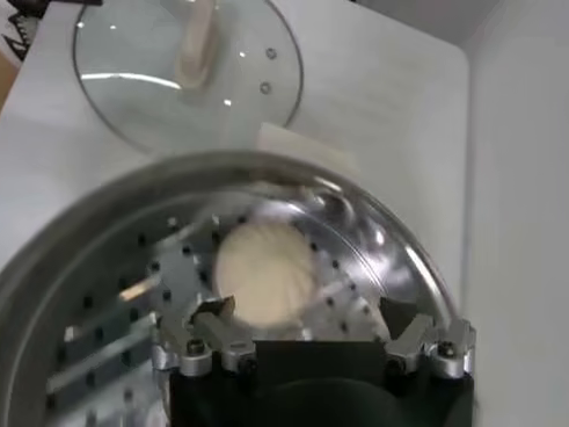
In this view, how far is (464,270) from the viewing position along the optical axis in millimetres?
520

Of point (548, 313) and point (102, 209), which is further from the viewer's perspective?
point (548, 313)

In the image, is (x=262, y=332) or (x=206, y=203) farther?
(x=206, y=203)

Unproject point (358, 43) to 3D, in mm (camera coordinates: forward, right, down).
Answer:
(565, 111, -254)

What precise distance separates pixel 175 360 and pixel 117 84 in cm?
40.1

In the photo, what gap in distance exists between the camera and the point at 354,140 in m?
0.521

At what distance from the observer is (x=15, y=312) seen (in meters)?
0.205

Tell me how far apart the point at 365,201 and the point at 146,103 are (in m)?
0.322

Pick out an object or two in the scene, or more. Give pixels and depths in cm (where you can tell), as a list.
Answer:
- glass lid (148, 71)
- baozi (261, 270): 25.0 cm
- steamer (56, 290): 24.1 cm

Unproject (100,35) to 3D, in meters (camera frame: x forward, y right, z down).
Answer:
(0.460, -0.223, -0.215)

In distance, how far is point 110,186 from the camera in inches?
8.32

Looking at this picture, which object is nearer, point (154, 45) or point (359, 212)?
point (359, 212)

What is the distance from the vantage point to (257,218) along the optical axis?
298mm

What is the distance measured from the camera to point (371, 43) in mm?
572

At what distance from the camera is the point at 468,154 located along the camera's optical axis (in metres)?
0.573

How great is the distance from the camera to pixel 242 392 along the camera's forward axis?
0.133m

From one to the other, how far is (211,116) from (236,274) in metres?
0.278

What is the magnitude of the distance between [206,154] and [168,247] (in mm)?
86
